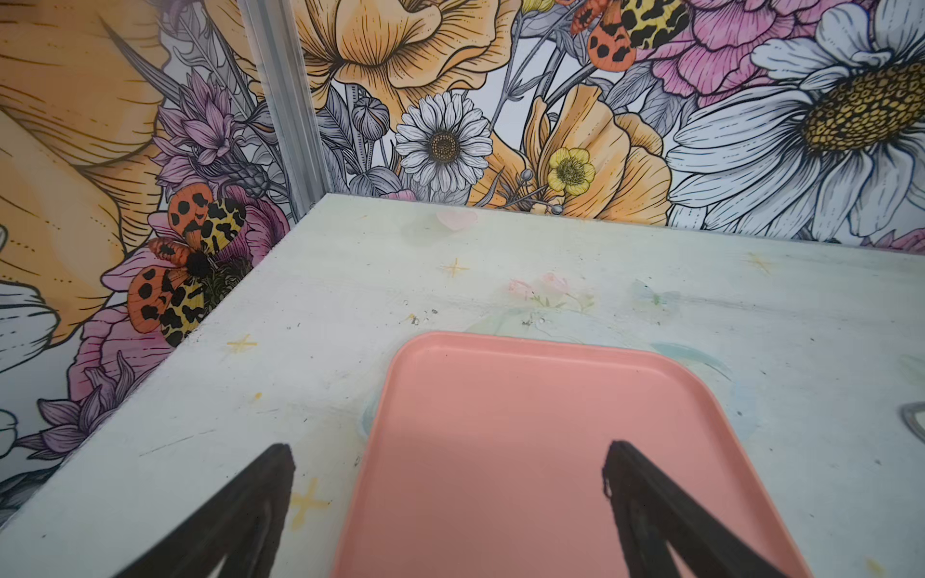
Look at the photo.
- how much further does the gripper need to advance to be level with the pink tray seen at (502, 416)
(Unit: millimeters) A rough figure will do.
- 97 mm.
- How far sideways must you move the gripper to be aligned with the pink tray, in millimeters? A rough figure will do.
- 34 mm right.
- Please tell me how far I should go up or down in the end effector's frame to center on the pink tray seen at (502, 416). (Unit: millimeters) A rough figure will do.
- 91 mm down.
